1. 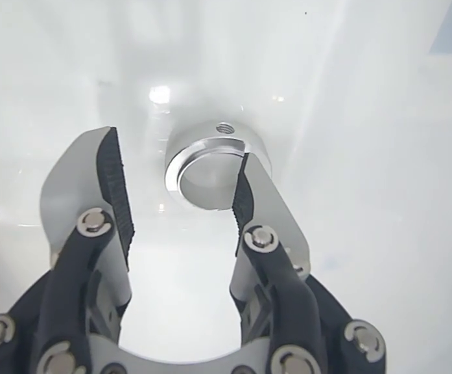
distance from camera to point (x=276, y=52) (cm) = 12.1
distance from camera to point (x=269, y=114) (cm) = 14.1
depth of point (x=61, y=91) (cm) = 11.7
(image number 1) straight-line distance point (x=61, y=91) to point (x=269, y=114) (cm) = 9.0
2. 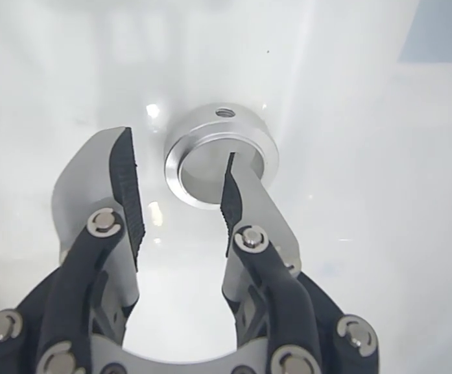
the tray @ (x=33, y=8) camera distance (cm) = 9.1
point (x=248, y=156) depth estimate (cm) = 13.7
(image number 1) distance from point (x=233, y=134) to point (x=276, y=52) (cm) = 3.7
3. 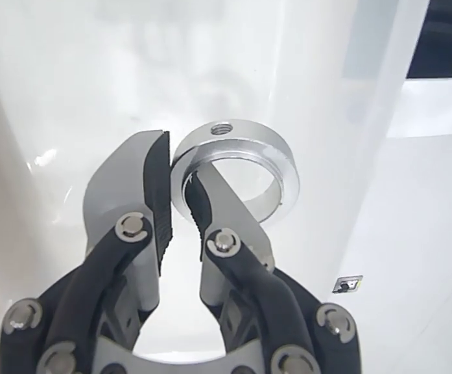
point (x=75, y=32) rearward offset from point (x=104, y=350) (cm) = 9.1
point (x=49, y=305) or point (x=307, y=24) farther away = point (x=307, y=24)
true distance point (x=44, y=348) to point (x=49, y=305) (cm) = 1.3
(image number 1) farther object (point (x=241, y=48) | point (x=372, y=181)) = point (x=372, y=181)
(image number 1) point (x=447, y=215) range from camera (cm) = 22.1
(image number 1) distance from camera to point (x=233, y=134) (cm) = 13.6
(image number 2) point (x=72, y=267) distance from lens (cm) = 7.4
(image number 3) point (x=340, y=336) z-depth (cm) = 7.9
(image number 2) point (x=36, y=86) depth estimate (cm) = 10.8
